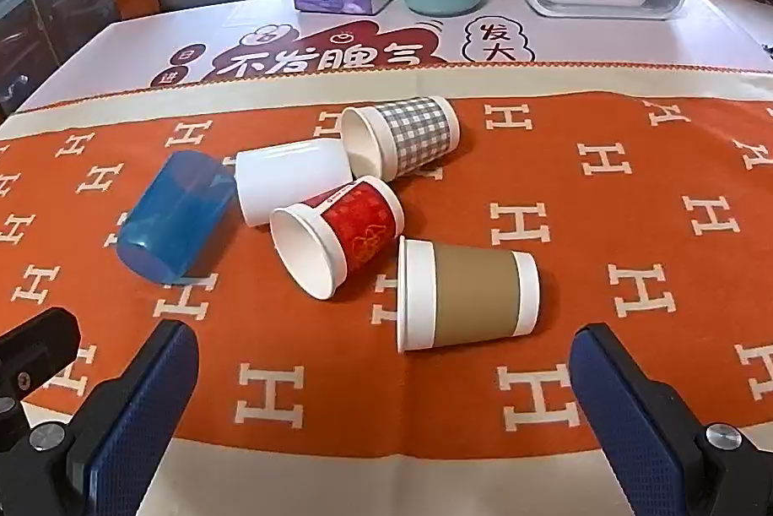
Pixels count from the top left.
**Question:** Which horizontal direction does the blue plastic cup at pixel <161, 237> take toward the red paper cup at pixel <326, 237> in this image, right or left?
**Answer:** right

**Question:** Does the red paper cup at pixel <326, 237> stay within the width that fits between gripper fingers opened to 4cm? True or false?
**Answer:** False

